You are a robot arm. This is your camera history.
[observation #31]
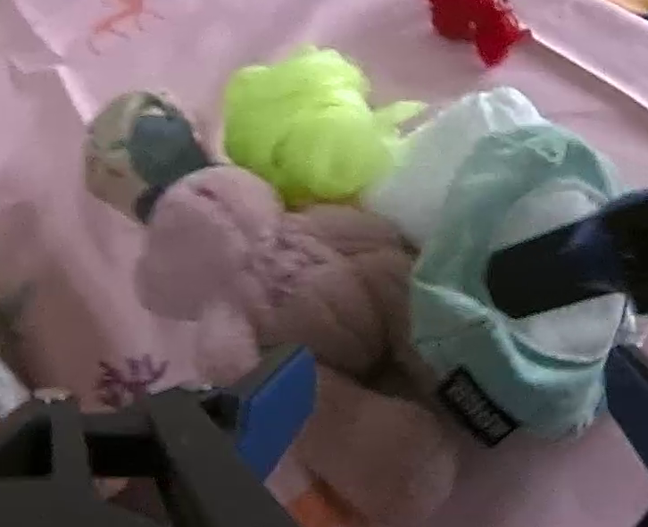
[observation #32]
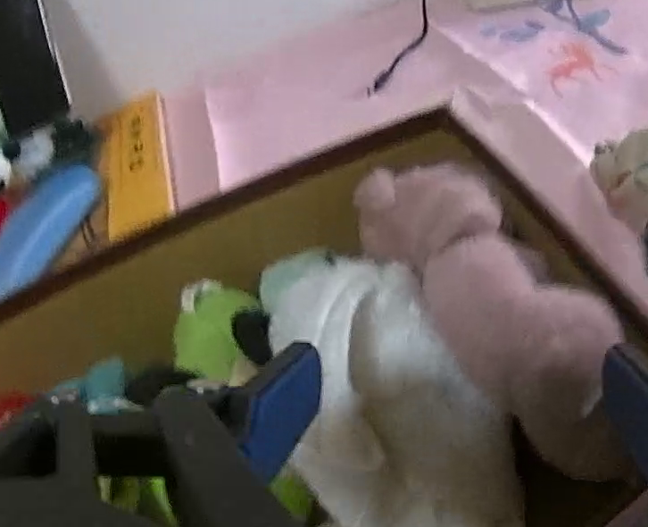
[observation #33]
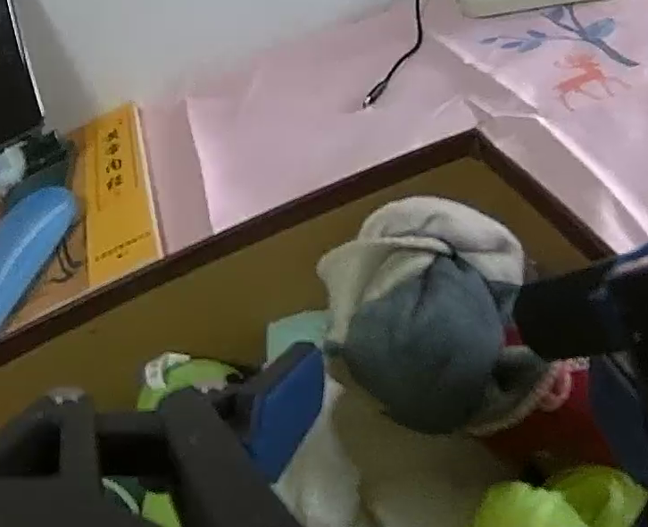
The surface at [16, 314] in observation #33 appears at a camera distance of 439 mm.
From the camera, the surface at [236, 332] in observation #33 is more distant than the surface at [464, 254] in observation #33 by 90 mm.
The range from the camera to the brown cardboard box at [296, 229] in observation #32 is 318 mm.
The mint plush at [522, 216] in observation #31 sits 210 mm from the camera.
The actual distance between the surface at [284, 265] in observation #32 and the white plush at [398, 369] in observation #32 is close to 128 mm.
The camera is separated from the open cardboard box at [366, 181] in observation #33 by 270 mm.
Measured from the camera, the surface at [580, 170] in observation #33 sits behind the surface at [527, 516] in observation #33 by 236 mm.
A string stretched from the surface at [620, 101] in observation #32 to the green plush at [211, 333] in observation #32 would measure 331 mm.
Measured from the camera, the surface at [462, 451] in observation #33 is 185 mm away.
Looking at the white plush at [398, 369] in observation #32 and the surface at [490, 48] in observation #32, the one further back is the surface at [490, 48] in observation #32.
